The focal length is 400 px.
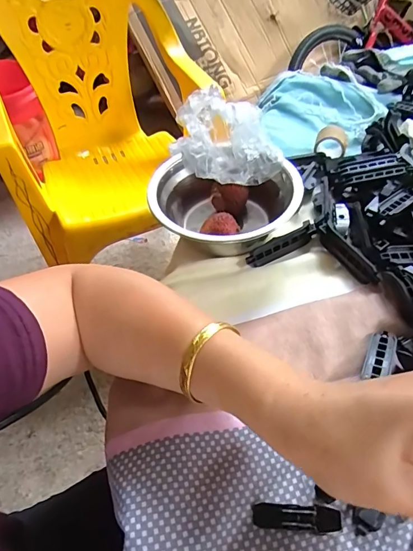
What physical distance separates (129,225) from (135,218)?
0.030m

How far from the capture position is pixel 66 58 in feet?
4.082

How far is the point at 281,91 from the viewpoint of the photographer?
0.560 metres

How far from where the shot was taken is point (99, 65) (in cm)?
128.2

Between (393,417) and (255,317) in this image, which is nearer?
(393,417)

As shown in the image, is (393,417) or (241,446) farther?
(241,446)

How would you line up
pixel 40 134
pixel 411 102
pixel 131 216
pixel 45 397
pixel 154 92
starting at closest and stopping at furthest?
pixel 45 397 < pixel 411 102 < pixel 131 216 < pixel 40 134 < pixel 154 92

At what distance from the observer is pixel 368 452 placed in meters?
0.161

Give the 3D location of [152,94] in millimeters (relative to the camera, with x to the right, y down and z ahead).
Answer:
(-285, -956, 2240)

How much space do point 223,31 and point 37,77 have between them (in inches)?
37.68

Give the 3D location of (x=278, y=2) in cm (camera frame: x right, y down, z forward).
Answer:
(34.5, -128.2, 200.6)

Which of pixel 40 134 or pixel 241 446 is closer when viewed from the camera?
pixel 241 446

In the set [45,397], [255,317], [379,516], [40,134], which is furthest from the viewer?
[40,134]

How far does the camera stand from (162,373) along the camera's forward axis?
27.0 cm

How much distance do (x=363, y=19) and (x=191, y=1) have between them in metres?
0.787

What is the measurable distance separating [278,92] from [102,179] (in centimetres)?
88.9

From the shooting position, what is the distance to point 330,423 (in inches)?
6.77

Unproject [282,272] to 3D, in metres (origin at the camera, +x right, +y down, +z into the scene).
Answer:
(0.068, -0.001, 0.359)

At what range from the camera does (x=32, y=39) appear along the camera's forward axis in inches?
46.68

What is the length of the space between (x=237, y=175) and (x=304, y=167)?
94mm

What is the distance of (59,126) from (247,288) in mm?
1154

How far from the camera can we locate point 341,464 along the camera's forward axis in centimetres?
16.6

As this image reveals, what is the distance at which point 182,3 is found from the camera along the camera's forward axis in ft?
6.412
